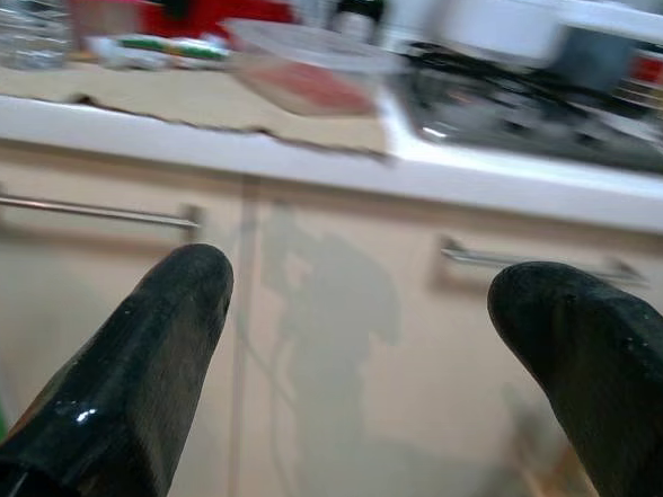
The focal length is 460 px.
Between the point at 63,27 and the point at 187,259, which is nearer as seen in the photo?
the point at 187,259

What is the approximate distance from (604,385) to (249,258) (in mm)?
391

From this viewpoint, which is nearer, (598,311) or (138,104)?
(598,311)

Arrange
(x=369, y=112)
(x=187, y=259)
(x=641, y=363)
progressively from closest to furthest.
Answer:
1. (x=641, y=363)
2. (x=187, y=259)
3. (x=369, y=112)

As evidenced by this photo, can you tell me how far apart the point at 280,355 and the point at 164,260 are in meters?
0.441

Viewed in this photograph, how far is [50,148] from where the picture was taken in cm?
37.7

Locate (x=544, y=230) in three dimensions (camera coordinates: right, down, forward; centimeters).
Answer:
(19.6, -1.7, 42.2)

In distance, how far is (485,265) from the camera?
0.426 metres

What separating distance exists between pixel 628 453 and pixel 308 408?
0.524m

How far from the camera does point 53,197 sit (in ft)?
1.313

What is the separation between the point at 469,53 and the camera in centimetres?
66.3

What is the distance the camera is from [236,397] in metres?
0.550

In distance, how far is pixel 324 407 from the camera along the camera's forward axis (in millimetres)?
556

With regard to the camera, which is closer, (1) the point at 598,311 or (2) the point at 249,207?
(1) the point at 598,311

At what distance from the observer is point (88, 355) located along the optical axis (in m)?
0.062

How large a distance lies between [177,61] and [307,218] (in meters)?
0.231

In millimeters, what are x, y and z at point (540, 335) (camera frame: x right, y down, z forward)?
(40, 17, 88)

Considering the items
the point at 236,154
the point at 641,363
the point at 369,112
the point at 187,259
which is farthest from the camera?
the point at 369,112

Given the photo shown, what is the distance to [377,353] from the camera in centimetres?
50.6

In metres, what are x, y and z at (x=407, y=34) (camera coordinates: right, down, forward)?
(0.139, -0.392, 0.838)

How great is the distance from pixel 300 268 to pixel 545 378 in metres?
0.367

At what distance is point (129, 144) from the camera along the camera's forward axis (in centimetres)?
36.6
